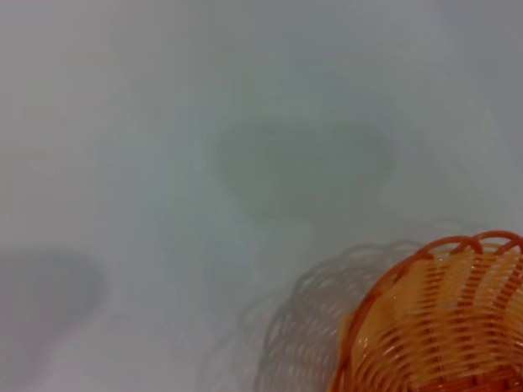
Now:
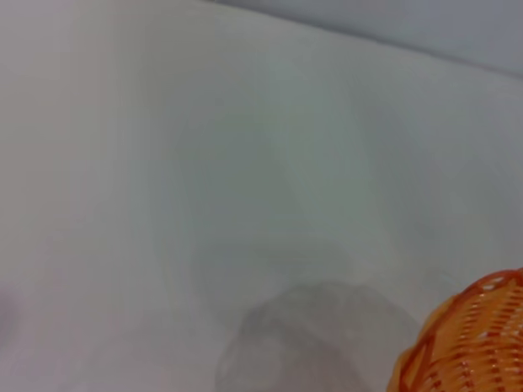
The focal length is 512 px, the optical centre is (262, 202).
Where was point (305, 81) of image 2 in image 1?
out of view
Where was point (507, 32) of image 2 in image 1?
out of view
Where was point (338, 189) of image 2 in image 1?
out of view
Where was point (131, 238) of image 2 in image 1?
[155, 23]
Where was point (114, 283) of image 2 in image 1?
[151, 65]
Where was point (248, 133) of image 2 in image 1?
out of view
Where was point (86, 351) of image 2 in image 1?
[142, 123]
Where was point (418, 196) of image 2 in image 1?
out of view
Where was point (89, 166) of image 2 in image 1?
out of view
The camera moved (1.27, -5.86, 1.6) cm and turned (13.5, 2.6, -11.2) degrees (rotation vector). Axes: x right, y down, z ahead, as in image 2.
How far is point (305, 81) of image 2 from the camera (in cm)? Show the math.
In image 1: out of view, so can't triangulate
Depth ≈ 41.6 cm
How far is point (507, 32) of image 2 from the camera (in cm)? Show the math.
In image 1: out of view, so can't triangulate
Depth ≈ 58.3 cm
